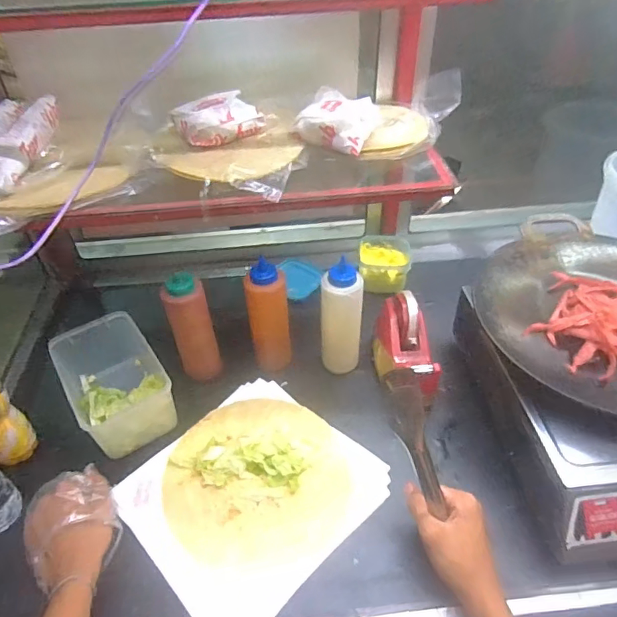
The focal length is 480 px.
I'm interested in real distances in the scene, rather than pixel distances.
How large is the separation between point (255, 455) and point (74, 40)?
2.330ft

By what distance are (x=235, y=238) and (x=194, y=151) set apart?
1.358ft

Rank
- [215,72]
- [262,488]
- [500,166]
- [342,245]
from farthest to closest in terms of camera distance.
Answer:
[500,166]
[342,245]
[215,72]
[262,488]

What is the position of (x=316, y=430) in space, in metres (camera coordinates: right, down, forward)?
(0.011, 0.174, 0.678)

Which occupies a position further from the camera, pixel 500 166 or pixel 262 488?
pixel 500 166

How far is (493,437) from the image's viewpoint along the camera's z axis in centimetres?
66.2

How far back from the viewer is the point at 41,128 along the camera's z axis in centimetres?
70.8

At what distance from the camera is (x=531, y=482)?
1.948 ft

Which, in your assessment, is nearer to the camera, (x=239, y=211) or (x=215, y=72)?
(x=239, y=211)

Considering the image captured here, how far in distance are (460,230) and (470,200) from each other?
30.47 inches

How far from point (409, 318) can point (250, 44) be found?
520mm

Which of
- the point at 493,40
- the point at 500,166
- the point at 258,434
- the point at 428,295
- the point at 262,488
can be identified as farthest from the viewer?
the point at 500,166

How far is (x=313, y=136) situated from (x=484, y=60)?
1126mm

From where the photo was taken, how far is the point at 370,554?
1.916 feet

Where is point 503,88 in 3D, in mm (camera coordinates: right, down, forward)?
(603, -679, 1501)

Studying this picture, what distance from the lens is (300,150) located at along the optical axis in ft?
2.15

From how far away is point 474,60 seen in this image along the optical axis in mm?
1523

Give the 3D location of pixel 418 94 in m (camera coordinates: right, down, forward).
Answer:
(0.174, -0.339, 0.767)

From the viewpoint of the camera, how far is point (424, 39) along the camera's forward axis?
753 millimetres

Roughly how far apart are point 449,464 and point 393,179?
0.55m

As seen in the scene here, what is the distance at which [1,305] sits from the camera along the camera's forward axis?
0.81m

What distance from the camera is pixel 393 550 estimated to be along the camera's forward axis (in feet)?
1.93

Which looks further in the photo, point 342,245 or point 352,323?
point 342,245
